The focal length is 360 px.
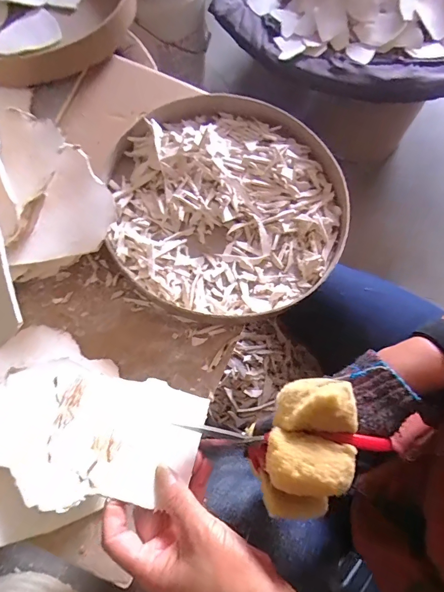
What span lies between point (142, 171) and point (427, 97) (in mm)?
688

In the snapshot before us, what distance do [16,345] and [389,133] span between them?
943mm

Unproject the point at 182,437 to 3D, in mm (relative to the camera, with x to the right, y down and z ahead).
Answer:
(-32, 117, 302)

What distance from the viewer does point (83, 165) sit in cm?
40.2

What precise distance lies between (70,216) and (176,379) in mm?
214

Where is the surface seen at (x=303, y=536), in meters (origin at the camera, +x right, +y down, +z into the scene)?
(0.085, 0.249, 0.377)

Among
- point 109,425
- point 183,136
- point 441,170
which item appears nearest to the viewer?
point 109,425

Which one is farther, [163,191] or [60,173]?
[163,191]

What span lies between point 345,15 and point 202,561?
986 millimetres

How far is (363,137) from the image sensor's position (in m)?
0.934

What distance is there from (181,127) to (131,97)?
10.8 centimetres

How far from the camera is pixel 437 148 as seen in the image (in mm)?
953

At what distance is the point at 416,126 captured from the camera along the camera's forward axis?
88.4 cm

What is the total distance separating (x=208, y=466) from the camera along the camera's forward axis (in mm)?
308

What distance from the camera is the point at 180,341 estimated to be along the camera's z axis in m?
0.429

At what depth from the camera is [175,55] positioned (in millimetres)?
1013

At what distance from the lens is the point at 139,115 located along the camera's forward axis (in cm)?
51.4

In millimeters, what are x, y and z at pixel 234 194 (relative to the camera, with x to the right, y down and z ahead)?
(16, -125, 447)

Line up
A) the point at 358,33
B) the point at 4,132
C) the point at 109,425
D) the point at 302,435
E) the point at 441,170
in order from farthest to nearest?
1. the point at 441,170
2. the point at 358,33
3. the point at 4,132
4. the point at 109,425
5. the point at 302,435

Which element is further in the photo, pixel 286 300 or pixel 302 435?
pixel 286 300

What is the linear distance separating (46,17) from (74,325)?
1.532ft

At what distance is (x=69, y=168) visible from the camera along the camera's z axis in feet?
1.306

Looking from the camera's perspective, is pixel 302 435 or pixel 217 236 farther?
pixel 217 236
